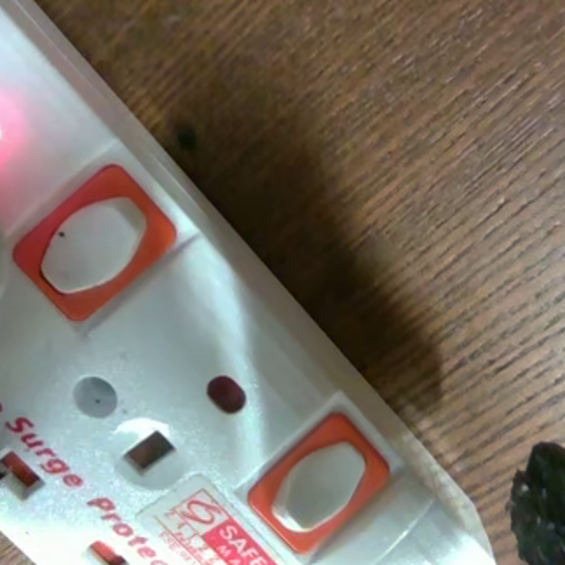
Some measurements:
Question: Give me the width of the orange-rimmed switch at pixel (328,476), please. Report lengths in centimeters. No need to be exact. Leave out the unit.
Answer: 2

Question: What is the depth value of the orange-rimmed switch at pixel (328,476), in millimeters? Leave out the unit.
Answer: 94

